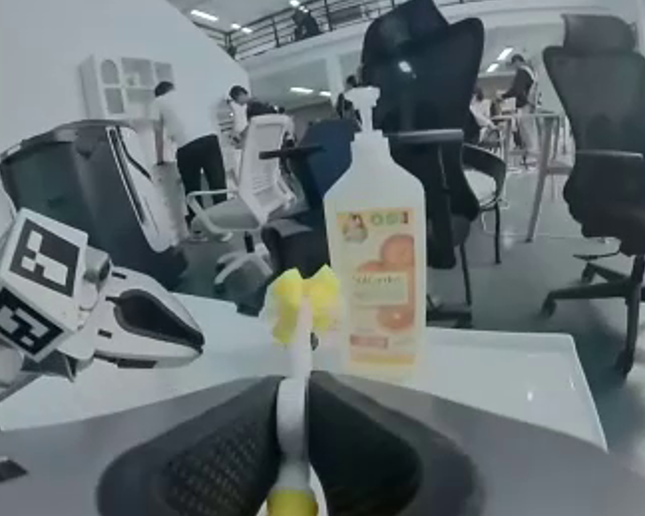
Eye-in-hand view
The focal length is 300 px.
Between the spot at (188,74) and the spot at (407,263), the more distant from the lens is the spot at (188,74).
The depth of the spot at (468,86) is 0.71 metres.
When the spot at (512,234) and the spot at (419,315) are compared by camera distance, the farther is the spot at (512,234).
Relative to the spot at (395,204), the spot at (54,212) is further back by 0.84 metres.
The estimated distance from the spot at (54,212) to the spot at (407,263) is 1.60 metres.
